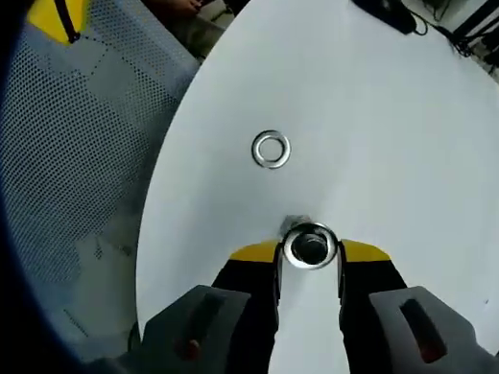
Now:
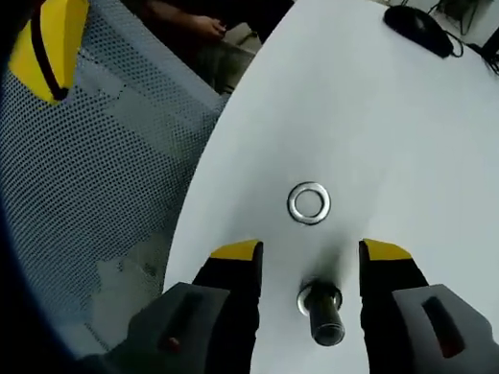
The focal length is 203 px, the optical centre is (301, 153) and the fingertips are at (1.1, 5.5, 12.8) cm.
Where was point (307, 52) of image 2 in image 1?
[276, 23]
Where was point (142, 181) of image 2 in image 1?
[115, 153]
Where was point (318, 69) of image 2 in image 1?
[284, 38]
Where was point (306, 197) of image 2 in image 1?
[269, 144]
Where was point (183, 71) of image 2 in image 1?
[165, 35]
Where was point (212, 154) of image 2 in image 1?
[184, 113]
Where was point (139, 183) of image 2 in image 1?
[113, 155]
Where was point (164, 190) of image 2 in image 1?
[135, 160]
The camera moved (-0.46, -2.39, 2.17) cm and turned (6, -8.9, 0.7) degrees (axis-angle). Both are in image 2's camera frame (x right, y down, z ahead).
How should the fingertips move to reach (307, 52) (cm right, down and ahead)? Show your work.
Same point in image 1: (276, 23)
Lens distortion: too large to triangulate
Depth: about 21.7 cm
Right of the camera: about 0.7 cm
Down from the camera: about -11.8 cm
From the fingertips = (right, down, depth) - fingertips = (0.7, -11.8, 21.7) - (1.1, 5.5, 12.8) = (-0.4, -17.3, 8.9) cm
Would the fingertips close on that exact spot? no
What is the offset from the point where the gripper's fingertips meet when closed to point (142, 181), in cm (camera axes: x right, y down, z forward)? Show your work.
Same point in image 1: (115, 153)
Lens distortion: too large to triangulate
Depth: about 14.7 cm
Right of the camera: about -15.0 cm
Down from the camera: about 2.7 cm
From the fingertips = (right, down, depth) - fingertips = (-15.0, 2.7, 14.7) - (1.1, 5.5, 12.8) = (-16.1, -2.8, 1.9) cm
Would the fingertips close on that exact spot? no
